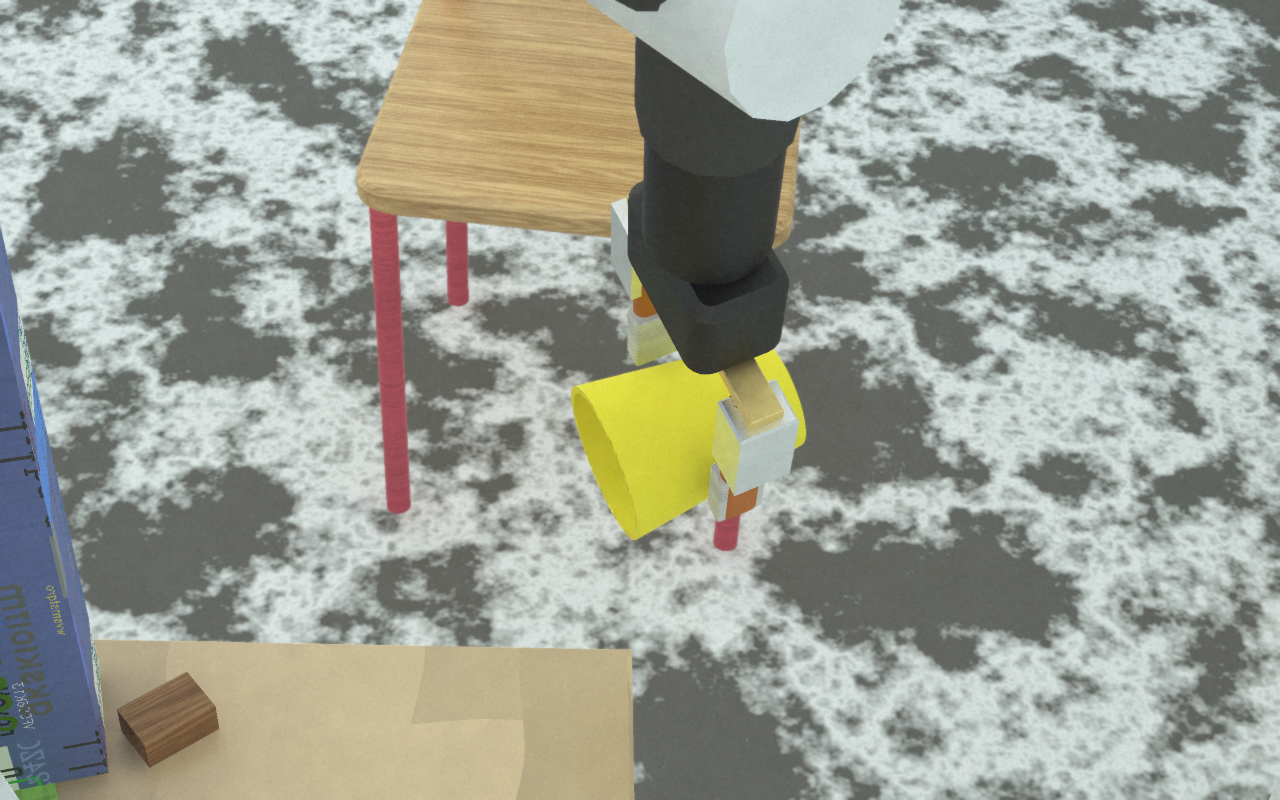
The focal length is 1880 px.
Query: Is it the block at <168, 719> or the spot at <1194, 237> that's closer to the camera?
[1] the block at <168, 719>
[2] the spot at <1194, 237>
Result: 1
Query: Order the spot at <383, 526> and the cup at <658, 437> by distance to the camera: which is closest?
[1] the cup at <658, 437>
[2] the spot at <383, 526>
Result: 1
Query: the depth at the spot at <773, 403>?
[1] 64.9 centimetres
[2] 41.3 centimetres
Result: 1
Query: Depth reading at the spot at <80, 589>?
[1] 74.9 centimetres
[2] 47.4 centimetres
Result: 1
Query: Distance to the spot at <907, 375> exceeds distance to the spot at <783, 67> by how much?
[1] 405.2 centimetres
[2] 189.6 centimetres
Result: 2
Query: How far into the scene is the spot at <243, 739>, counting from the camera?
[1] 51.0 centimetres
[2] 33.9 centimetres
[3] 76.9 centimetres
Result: 3
